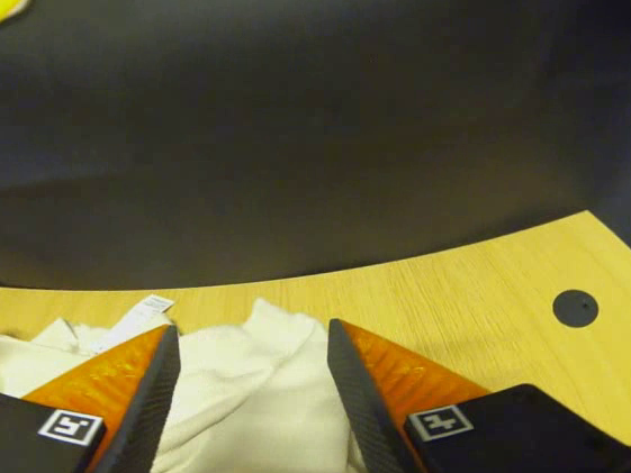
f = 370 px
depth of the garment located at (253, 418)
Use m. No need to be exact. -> 0.25m
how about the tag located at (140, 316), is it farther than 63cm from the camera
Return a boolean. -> false
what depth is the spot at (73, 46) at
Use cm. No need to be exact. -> 21cm
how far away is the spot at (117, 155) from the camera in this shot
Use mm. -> 290mm
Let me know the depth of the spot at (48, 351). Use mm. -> 301mm
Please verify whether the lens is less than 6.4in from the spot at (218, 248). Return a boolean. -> false
